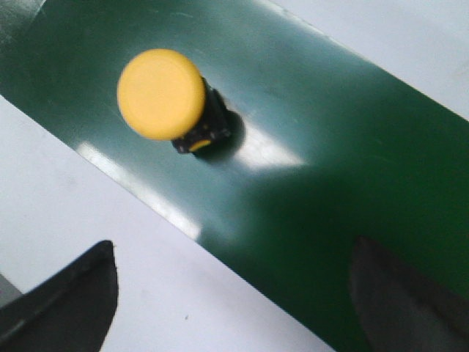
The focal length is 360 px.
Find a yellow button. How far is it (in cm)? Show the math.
Location: (160, 87)
Endpoints: (161, 49), (161, 139)
Apparent span = 139 - 49 = 90 px
True span ~ 3.7 cm
Depth = focal length * true span / apparent span = 360 * 3.7 / 90 = 14.8 cm
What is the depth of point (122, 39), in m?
0.234
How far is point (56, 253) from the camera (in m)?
0.311
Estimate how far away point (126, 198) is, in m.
0.305
